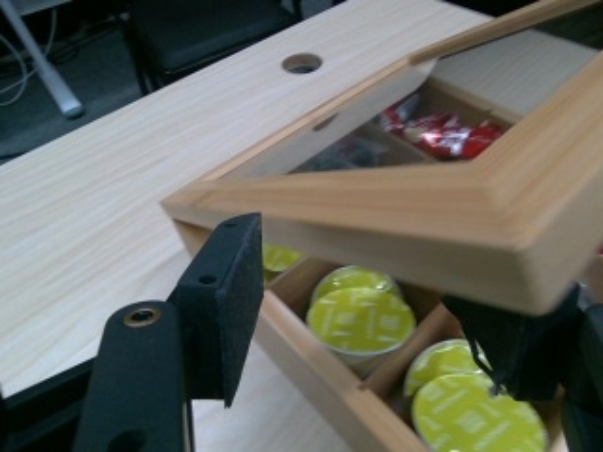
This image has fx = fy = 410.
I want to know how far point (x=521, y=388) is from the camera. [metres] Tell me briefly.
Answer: It's 0.072 m away.
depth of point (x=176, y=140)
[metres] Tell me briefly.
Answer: Roughly 0.421 m.
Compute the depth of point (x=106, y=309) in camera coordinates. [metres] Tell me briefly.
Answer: The depth is 0.300 m.
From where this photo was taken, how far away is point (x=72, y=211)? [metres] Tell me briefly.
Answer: About 0.368 m.
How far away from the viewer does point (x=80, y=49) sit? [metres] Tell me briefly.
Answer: Around 1.955 m.
